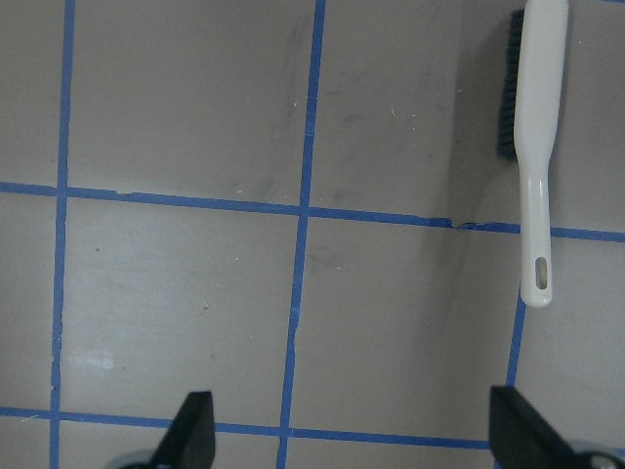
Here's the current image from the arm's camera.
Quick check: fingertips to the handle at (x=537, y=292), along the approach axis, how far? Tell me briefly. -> Approx. 0.225 meters.
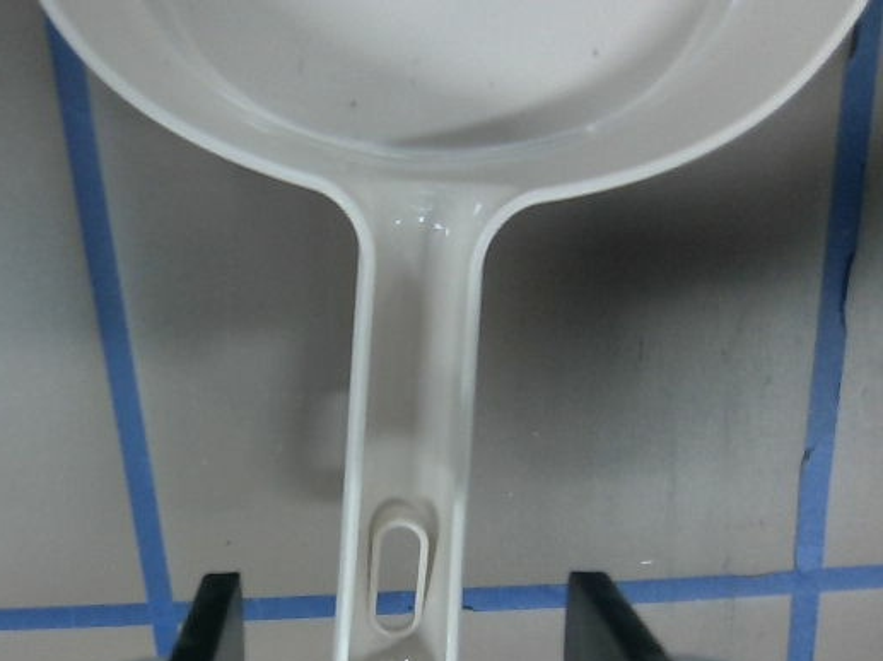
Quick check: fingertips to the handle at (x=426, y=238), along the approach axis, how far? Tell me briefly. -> Approx. 0.058 meters.
